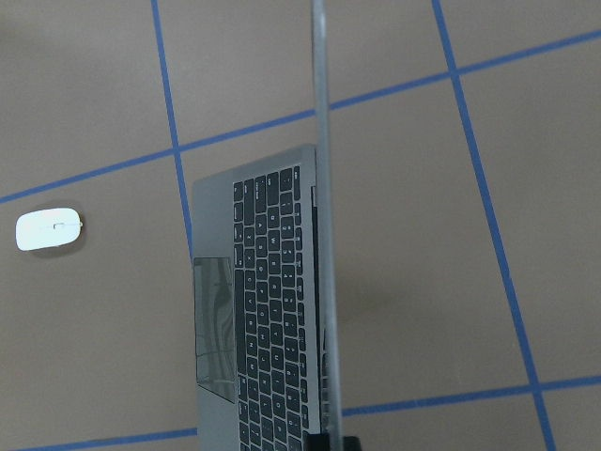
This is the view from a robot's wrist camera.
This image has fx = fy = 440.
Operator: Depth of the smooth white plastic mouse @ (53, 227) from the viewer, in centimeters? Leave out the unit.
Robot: 61.0
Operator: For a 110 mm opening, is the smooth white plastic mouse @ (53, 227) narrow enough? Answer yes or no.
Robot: yes
